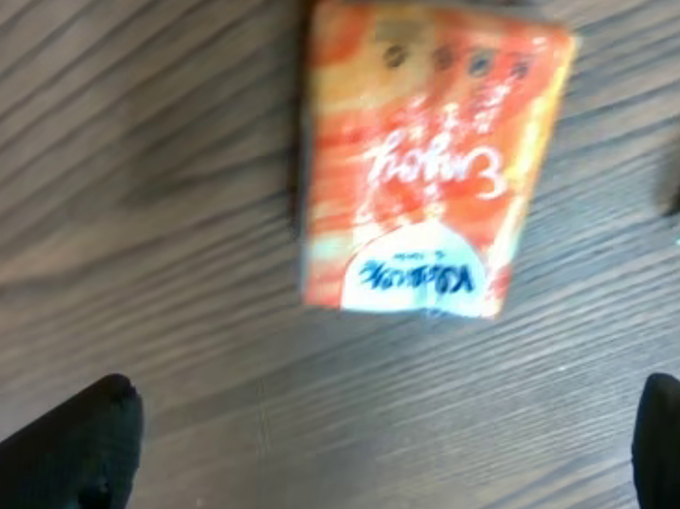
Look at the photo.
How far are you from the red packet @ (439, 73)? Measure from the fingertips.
6.5 centimeters
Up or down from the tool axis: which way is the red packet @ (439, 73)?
up
